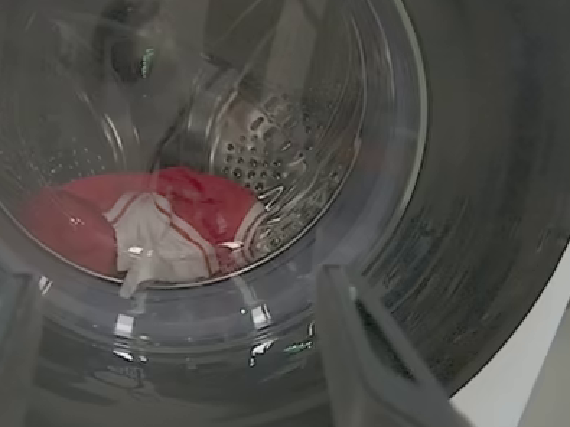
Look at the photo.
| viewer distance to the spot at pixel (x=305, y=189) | 49 centimetres |
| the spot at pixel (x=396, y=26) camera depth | 39 centimetres |
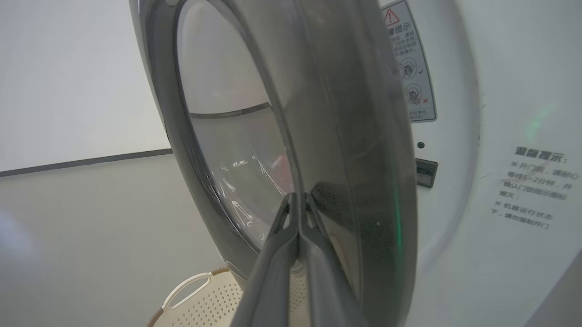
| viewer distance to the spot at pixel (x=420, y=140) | 14 centimetres |
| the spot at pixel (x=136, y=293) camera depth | 60 centimetres |
